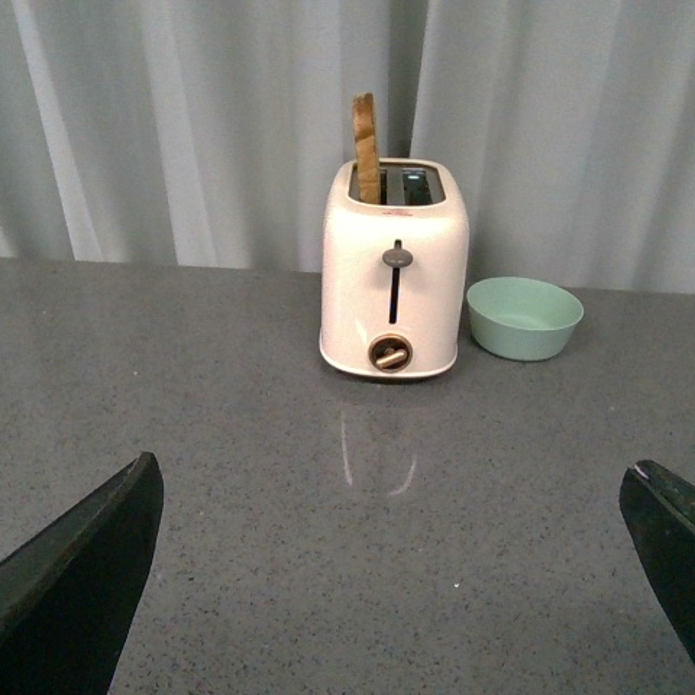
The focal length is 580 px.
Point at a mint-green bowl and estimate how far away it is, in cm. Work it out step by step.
Pixel: (520, 307)
Opposite edges: (471, 318), (579, 318)
Apparent size = 579 − 471 = 108 px
Actual size ≈ 11.3 cm
Depth = focal length × actual size ÷ apparent size = 580 × 11.3 ÷ 108 = 60.7 cm
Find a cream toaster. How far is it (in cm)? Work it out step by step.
Pixel: (396, 254)
Opposite edges: (323, 265), (465, 272)
Apparent size = √((465 − 323)² + (272 − 265)²) = 142 px
Actual size ≈ 12.3 cm
Depth = focal length × actual size ÷ apparent size = 580 × 12.3 ÷ 142 = 50.2 cm
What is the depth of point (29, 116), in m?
0.712
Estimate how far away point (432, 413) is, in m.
0.521
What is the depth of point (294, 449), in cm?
47.6
